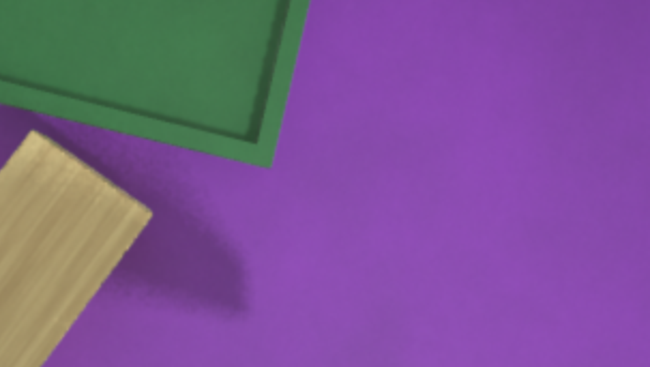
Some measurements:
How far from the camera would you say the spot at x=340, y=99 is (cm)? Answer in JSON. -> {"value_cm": 24}
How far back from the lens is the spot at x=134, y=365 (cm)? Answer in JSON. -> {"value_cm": 22}
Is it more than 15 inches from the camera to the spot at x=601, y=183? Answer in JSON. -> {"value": false}
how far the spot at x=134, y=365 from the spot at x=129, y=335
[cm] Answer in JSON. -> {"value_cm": 1}
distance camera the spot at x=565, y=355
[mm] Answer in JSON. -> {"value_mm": 264}
